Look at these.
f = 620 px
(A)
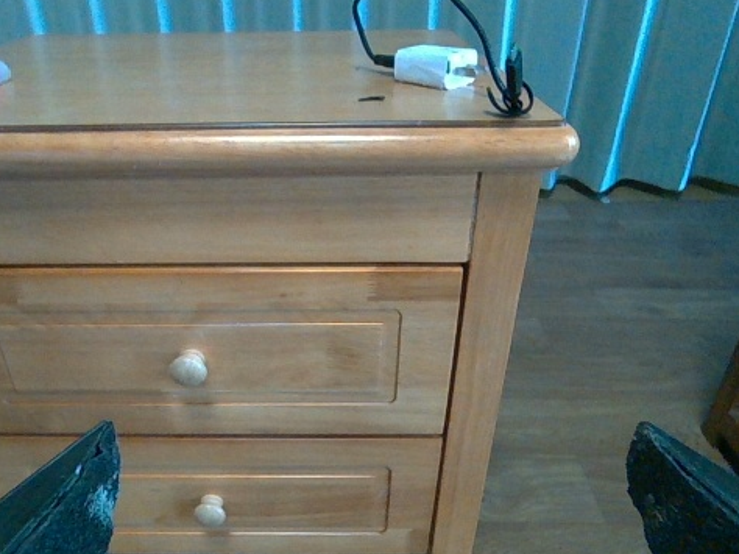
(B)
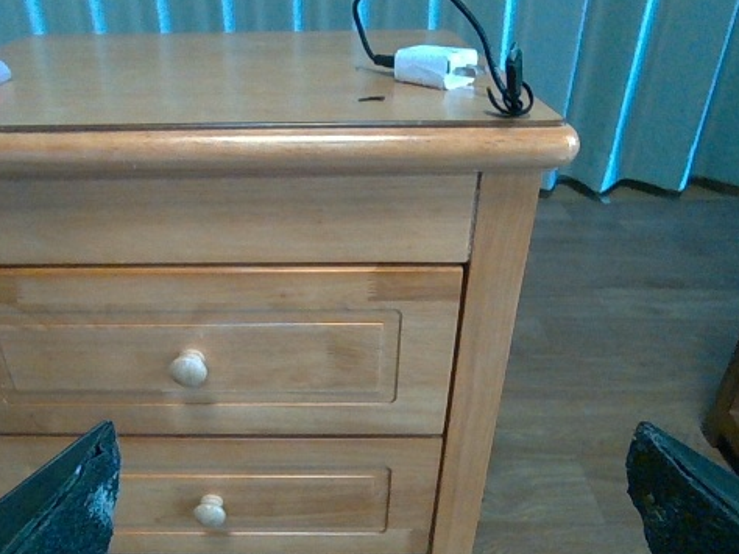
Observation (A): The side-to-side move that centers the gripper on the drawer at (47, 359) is 7.9 inches left.
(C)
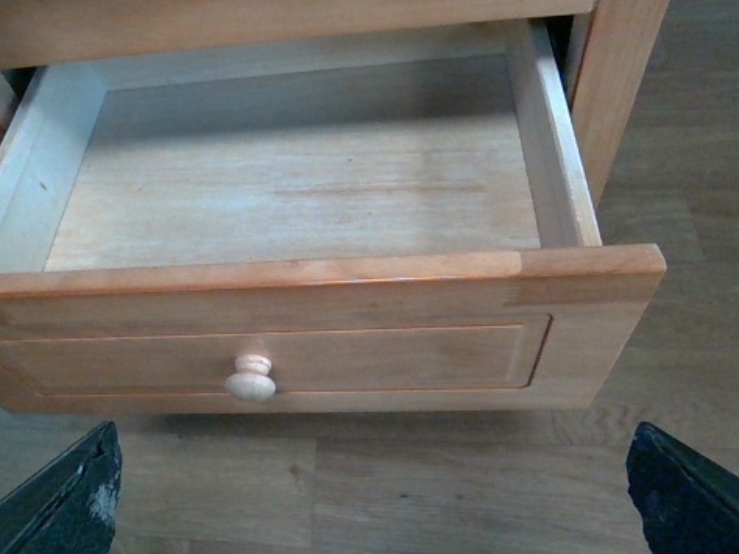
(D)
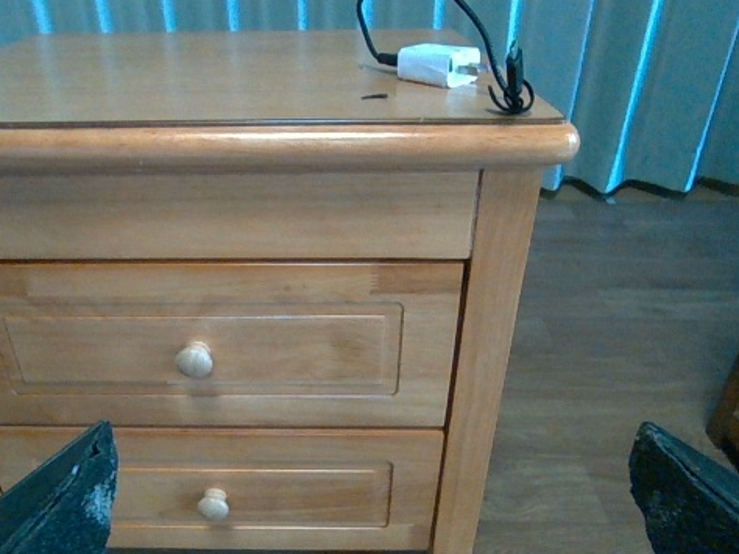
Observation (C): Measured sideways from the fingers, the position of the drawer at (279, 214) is 1.2 inches left.
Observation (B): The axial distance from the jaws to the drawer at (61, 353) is 11.4 inches.
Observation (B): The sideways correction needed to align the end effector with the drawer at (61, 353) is 7.4 inches left.
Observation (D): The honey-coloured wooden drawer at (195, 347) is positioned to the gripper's left.
